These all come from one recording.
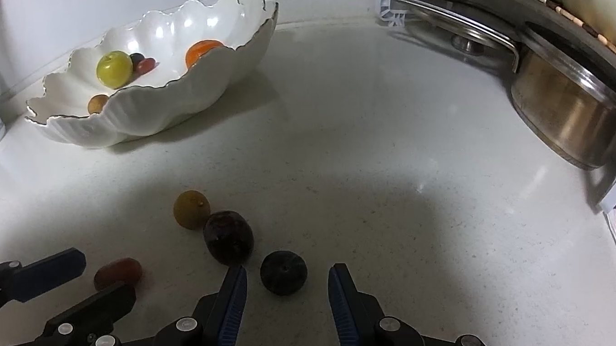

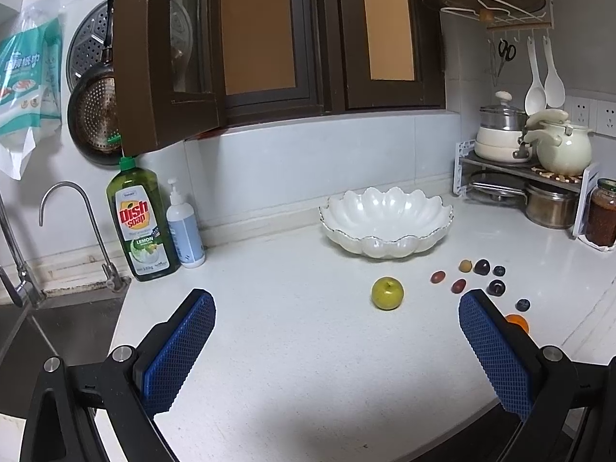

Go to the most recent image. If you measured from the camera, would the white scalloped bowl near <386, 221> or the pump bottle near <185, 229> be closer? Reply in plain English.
Should be the pump bottle.
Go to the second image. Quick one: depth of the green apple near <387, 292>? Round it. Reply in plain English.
Around 41 cm.
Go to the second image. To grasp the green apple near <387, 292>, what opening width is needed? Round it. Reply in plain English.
5 cm wide.
